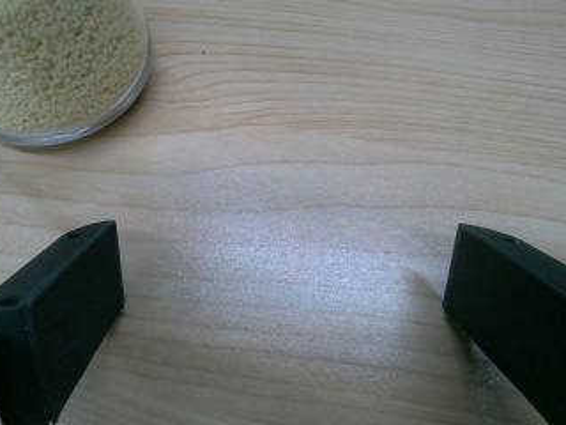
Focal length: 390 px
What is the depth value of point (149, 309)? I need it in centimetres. 6.2 cm.
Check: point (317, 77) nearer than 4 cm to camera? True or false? False.
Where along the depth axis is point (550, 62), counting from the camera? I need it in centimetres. 10.0 cm.
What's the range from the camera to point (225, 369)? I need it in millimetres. 59 mm.
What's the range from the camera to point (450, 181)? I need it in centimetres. 8.0 cm.
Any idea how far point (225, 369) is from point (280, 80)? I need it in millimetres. 64 mm.
